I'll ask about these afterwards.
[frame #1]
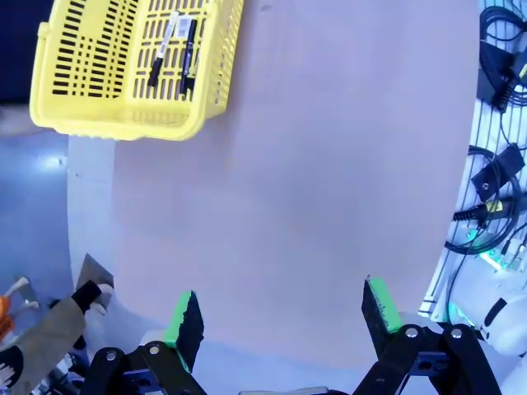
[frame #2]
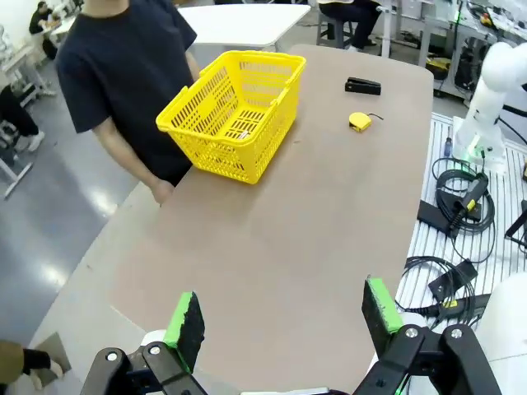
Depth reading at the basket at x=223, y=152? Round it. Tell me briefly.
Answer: Maybe 25 inches.
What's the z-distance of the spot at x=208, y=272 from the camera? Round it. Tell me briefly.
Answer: It's 25 inches away.
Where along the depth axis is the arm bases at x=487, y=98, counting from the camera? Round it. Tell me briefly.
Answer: 28 inches or so.
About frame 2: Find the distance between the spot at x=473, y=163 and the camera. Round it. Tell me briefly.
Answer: Close to 34 inches.
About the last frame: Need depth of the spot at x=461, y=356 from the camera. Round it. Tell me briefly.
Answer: It's about 3 inches away.
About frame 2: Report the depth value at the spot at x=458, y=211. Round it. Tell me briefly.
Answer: The depth is 30 inches.
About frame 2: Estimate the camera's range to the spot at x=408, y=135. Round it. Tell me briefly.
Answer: Its depth is about 31 inches.
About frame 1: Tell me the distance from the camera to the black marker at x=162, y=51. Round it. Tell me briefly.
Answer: I'd estimate 17 inches.
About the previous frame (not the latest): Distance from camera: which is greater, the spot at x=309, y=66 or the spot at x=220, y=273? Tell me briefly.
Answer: The spot at x=220, y=273 is the more distant one.
